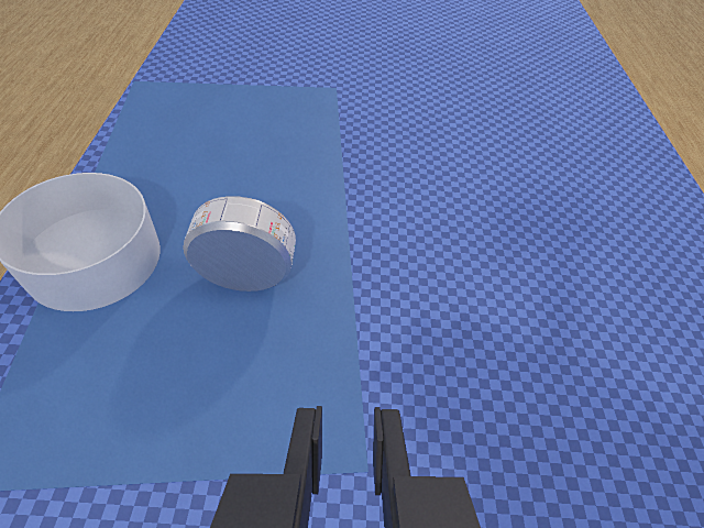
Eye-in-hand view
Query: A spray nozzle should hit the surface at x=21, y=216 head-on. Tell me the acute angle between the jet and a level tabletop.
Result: 0 degrees
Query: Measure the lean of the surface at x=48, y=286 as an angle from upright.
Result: 1 degree
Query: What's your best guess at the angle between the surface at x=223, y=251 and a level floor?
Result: 90 degrees
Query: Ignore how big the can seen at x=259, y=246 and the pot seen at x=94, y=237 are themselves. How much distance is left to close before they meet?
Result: 3.8 centimeters
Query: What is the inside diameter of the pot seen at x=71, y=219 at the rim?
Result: 11.0 centimeters
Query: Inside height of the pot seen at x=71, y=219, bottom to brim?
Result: 4.3 centimeters
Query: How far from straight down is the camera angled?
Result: 39 degrees
